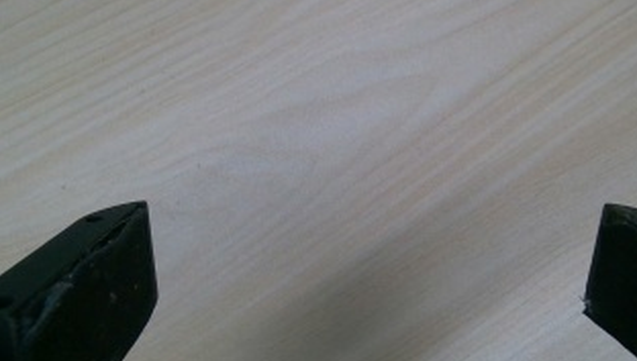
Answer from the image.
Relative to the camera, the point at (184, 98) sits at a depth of 7 in.
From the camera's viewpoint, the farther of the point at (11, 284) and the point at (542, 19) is the point at (542, 19).
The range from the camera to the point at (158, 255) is 6 in.
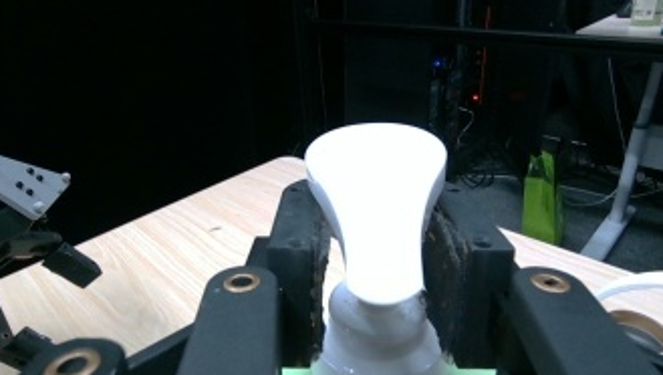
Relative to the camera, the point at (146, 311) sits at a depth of 17 in.
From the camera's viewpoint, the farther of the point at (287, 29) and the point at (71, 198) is the point at (287, 29).
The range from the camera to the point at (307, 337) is 3 in.
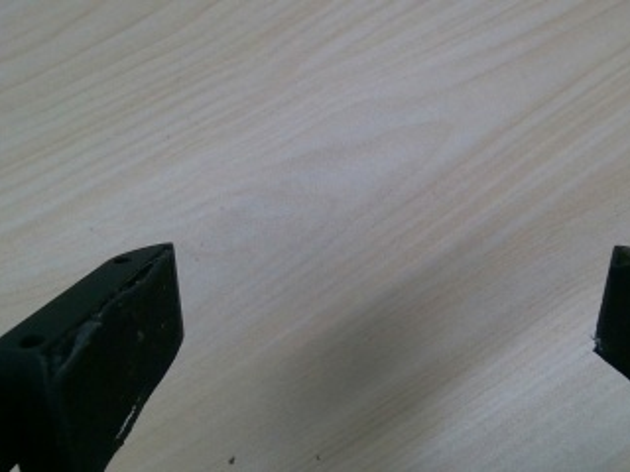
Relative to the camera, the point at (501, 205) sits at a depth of 6 in.
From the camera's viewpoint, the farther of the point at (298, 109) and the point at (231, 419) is the point at (298, 109).
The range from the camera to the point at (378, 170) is 7 in.
